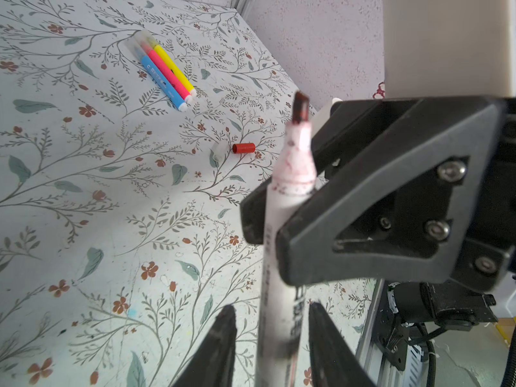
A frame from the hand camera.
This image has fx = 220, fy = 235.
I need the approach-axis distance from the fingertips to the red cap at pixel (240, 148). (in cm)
~29.9 centimetres.
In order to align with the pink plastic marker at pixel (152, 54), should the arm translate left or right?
Left.
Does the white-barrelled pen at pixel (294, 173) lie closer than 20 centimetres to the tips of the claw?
Yes.
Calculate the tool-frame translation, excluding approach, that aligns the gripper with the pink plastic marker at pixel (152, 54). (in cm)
Left: 19.3 centimetres; up: 11.6 centimetres.
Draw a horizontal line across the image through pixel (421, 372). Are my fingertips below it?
No.
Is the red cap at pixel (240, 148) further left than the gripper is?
Yes.
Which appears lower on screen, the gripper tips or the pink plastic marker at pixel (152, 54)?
The gripper tips.
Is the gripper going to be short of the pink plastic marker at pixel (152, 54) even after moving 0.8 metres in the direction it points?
No.
